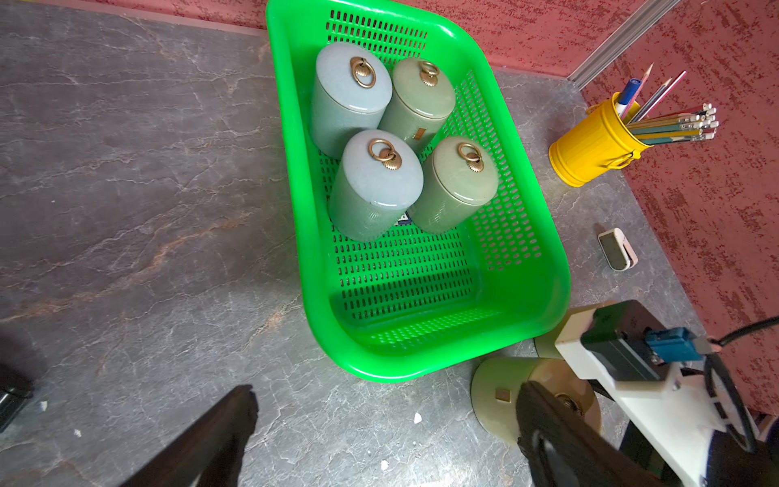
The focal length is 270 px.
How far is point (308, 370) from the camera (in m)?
0.26
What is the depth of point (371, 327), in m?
0.28
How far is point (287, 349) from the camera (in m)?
0.26
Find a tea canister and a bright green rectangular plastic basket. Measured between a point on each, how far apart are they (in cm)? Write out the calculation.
Tea canister: pixel (353, 83), depth ≈ 26.3 cm
Bright green rectangular plastic basket: pixel (415, 301), depth ≈ 31.4 cm
Offset in the image plane ≈ 21.7 cm
Depth offset = 31.4 − 26.3 = 5.1 cm
Straight-line distance = √(offset in the image plane² + depth offset²) = √(21.7² + 5.1²) = 22.3 cm
